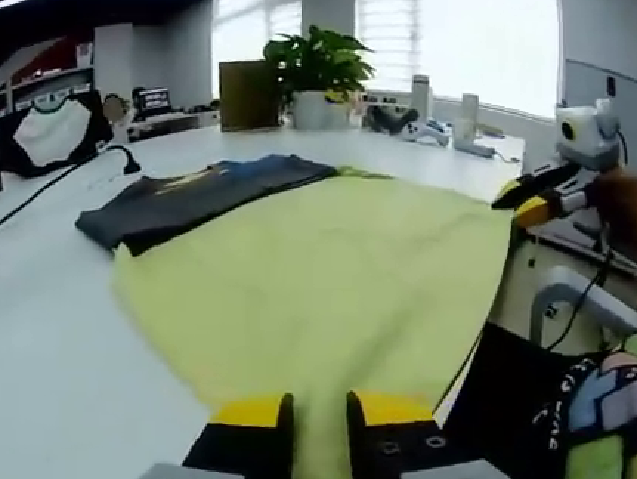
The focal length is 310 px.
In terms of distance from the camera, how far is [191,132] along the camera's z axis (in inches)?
42.18

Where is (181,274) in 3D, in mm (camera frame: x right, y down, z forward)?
(-96, 23, 202)

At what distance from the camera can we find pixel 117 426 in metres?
0.095

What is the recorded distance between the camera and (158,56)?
4185 mm

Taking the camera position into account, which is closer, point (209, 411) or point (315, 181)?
point (209, 411)

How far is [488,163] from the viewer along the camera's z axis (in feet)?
2.006

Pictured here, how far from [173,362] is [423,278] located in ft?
0.529

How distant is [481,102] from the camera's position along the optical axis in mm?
1947

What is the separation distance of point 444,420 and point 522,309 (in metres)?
1.575

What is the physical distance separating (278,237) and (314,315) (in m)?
0.102

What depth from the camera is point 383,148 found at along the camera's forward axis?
0.656 m

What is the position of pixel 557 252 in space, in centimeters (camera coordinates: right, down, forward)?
(179.5, 6.9, 182.7)

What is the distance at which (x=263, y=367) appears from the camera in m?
0.135

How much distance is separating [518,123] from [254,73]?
6.122 ft

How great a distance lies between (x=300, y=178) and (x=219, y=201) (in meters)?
0.117

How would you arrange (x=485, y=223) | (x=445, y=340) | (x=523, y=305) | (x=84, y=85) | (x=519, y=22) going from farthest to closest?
(x=84, y=85) → (x=519, y=22) → (x=523, y=305) → (x=485, y=223) → (x=445, y=340)

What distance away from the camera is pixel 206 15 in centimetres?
343.1

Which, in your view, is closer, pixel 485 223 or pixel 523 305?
pixel 485 223

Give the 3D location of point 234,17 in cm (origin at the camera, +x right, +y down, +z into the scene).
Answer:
(-109.9, -290.4, 317.8)

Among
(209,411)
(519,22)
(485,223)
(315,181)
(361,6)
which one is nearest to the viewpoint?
(209,411)

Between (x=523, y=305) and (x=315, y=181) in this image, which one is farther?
(x=523, y=305)

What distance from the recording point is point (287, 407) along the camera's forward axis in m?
0.099

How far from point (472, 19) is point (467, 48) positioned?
25.2cm
